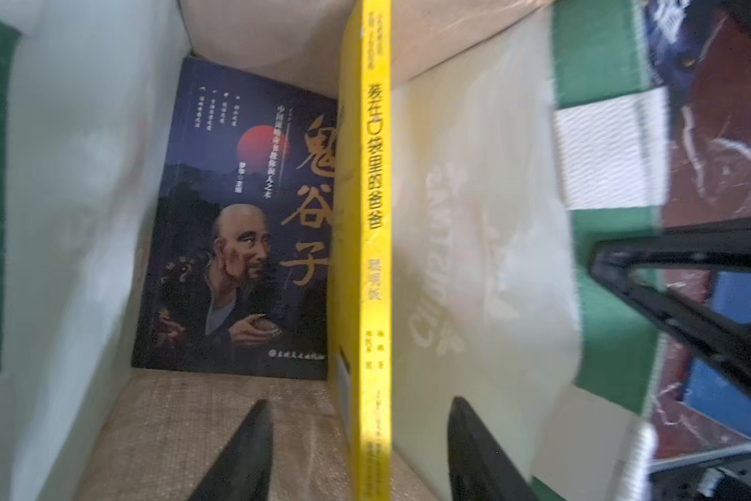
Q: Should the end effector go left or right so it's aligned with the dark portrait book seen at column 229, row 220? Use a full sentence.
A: Relative to my fingers, the dark portrait book seen at column 229, row 220 is on my left.
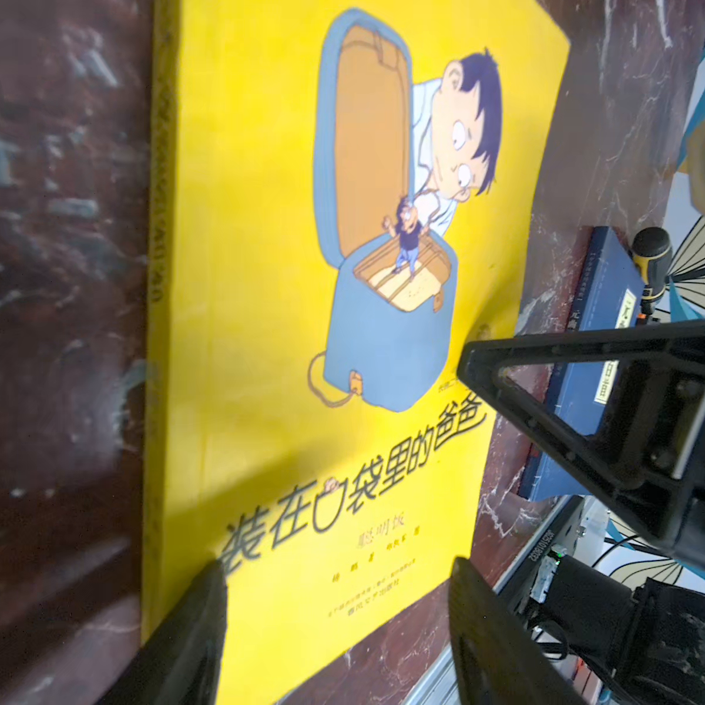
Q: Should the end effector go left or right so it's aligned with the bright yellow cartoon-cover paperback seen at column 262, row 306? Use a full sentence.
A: Relative to my fingers, the bright yellow cartoon-cover paperback seen at column 262, row 306 is on my left.
